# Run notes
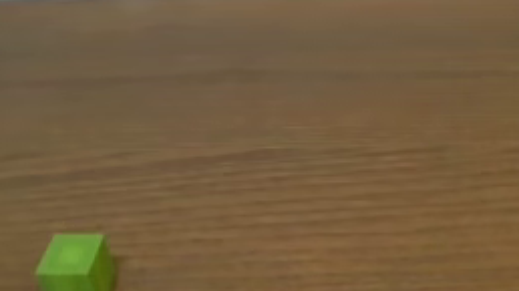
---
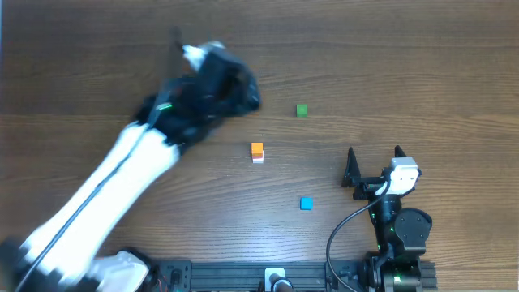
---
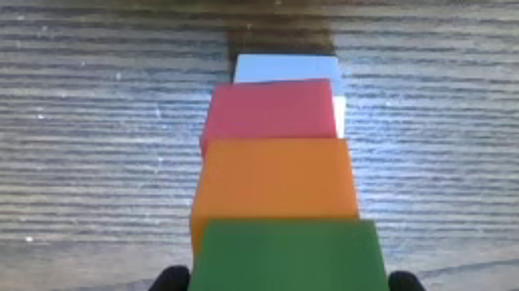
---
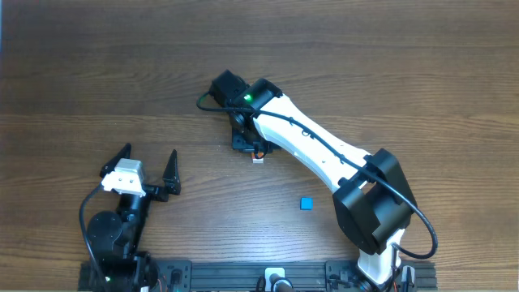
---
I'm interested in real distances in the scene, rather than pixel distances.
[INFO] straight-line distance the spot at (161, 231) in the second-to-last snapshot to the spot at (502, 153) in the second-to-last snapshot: 10 cm
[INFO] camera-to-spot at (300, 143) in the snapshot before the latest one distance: 12 cm
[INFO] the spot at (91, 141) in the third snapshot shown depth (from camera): 18 cm
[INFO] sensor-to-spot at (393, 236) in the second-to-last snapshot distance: 19 cm
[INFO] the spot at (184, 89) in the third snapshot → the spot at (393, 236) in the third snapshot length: 8 cm
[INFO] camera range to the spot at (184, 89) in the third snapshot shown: 17 cm
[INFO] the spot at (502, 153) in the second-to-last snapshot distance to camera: 18 cm
